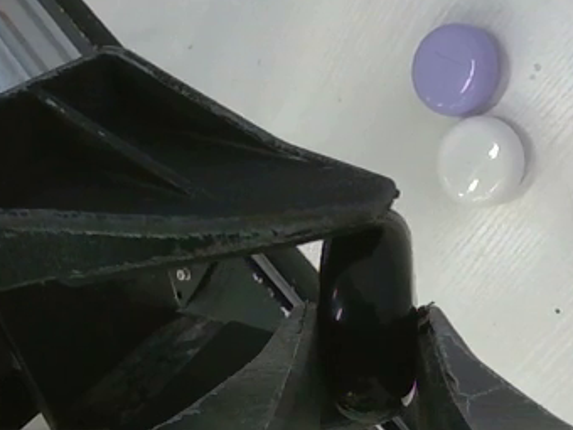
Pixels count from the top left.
If the lavender disc near (x=459, y=68) were knocked straight sideways toward the farther of the photo's left and right edges, which edge would it head for, right or left?
Answer: Left.
If the camera rolled a half turn around its lens axis, which side of the image would the black round charging case near (x=376, y=279) be on, right or left?
Answer: Left.
If the photo were flipped horizontally, which side would the black round charging case near (x=376, y=279) be on, right or left?
Answer: Left.
To push the white disc near (x=482, y=159) off the farther of the photo's left and right edges, which side of it do I poke, right or left?
Answer: Right.
